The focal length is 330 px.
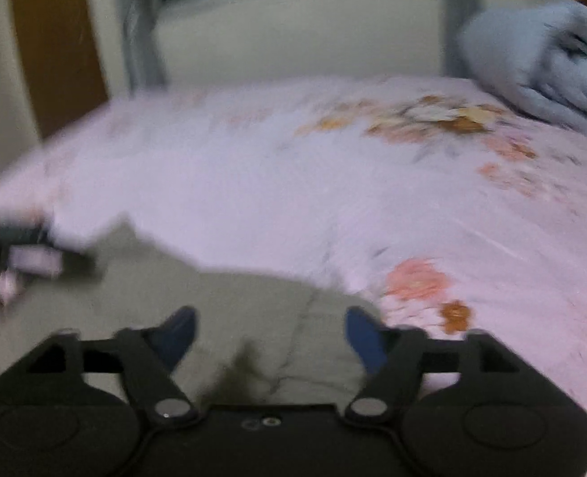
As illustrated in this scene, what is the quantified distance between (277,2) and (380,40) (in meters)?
0.554

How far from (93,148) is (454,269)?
33.71 inches

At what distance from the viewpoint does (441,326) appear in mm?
228

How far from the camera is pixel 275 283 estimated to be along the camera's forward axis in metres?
0.282

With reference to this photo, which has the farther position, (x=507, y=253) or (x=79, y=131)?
(x=79, y=131)

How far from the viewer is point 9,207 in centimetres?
52.1

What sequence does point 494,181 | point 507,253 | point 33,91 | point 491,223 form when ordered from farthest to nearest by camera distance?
1. point 33,91
2. point 494,181
3. point 491,223
4. point 507,253

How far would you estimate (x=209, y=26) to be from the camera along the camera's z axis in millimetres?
1474

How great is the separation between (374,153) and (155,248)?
1.127 feet

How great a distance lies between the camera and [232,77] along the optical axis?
5.288 ft

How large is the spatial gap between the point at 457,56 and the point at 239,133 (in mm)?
1325

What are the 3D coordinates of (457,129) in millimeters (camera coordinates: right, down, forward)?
(322, -211, 568)

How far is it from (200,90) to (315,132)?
80.9cm

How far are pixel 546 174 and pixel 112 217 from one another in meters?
0.667

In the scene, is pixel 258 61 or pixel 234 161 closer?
pixel 234 161

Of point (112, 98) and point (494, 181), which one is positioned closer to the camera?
point (494, 181)

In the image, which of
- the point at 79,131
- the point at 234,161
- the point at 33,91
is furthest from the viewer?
the point at 33,91

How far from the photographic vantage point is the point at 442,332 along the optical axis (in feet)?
0.733

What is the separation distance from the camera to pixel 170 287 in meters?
0.284

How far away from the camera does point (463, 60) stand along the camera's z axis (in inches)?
50.69

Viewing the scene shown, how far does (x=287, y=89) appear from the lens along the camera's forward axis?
3.209 ft

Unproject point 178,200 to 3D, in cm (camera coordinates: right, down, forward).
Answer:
(-15.7, -5.2, 43.4)

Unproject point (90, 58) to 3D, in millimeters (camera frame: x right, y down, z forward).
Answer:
(-1244, -1128, 1557)
